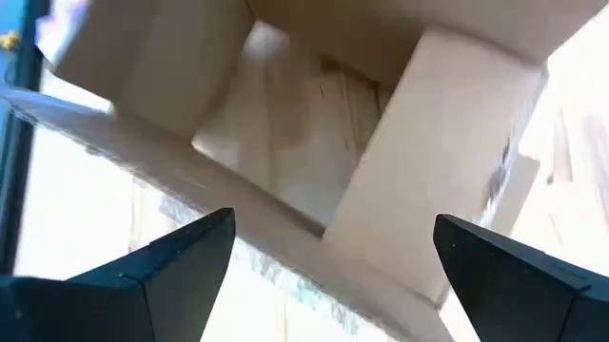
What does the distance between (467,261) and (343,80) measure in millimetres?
304

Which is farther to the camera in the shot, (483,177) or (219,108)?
(219,108)

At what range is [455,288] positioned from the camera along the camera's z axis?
3.71 inches

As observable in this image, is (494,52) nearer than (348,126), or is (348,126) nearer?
(494,52)

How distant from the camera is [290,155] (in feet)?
1.134

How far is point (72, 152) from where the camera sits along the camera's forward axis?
38.7 centimetres

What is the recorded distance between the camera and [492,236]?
0.275 feet

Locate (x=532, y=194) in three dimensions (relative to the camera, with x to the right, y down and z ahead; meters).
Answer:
(0.227, 0.021, 0.307)

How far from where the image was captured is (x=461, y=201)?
18.2cm

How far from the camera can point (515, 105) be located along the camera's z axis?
185 mm

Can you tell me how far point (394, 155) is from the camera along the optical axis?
194 mm

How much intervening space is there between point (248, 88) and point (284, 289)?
0.233 metres

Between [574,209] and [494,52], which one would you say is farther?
[574,209]

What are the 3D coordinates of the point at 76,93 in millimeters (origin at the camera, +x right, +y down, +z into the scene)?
(-303, -105, 401)

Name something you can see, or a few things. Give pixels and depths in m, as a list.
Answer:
- box [314,162]: 0.340 m

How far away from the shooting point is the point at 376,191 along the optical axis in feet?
0.631

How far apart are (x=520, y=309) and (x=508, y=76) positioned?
0.552 ft

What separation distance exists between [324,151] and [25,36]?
443mm
